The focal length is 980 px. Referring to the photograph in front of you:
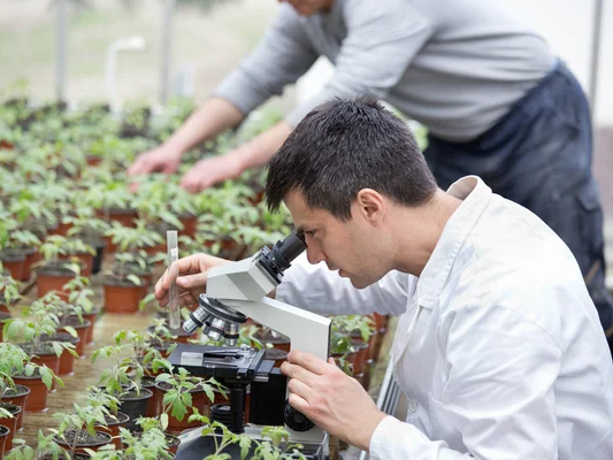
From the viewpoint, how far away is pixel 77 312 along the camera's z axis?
243 centimetres

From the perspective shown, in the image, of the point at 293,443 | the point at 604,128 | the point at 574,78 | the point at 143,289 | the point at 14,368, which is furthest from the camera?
the point at 604,128

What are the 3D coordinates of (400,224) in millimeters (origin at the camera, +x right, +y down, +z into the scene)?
(168, -9, 1741)

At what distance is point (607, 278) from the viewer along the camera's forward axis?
6.82 metres

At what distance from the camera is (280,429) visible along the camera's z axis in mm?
1694

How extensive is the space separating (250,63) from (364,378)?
1.62 m

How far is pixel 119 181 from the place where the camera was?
3.90 m

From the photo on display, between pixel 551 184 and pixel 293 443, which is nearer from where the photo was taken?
pixel 293 443

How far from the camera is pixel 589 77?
6.81 metres

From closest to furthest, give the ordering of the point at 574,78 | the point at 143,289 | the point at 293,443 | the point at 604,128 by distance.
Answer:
the point at 293,443 < the point at 143,289 < the point at 574,78 < the point at 604,128

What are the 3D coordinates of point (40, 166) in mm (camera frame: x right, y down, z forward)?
(-1018, -245, 3748)

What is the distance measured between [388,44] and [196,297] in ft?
4.10

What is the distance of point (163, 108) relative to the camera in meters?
6.26

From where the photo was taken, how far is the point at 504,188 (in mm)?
3392

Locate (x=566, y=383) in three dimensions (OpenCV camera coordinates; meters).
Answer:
(0.44, 0.26, 1.67)

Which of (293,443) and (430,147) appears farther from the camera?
(430,147)

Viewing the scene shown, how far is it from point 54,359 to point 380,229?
3.00 feet

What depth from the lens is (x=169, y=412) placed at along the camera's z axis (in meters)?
1.97

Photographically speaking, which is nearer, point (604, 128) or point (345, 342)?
point (345, 342)

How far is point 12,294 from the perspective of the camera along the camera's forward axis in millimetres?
2614

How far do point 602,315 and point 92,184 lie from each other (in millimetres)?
1906

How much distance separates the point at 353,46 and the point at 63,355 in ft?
4.34

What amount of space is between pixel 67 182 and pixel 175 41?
14.5ft
